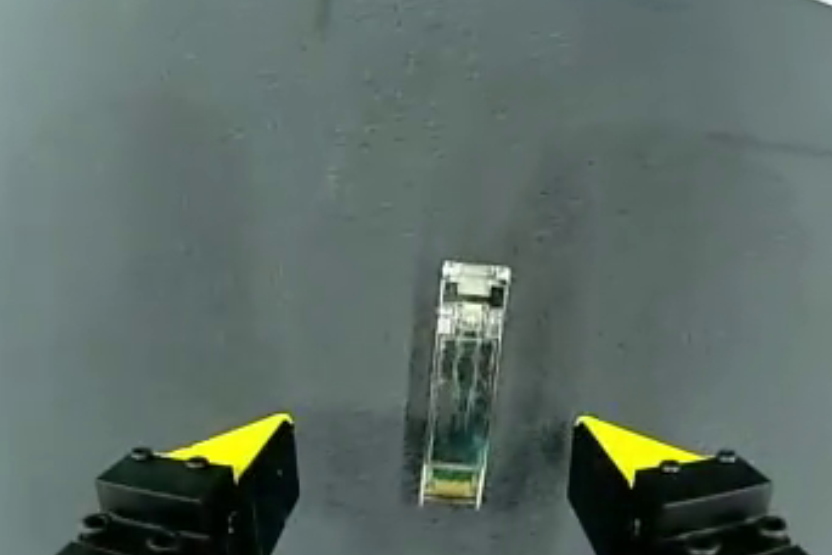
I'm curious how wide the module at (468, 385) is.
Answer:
~1.6 centimeters
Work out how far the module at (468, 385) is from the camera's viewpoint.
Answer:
~11.1 centimeters
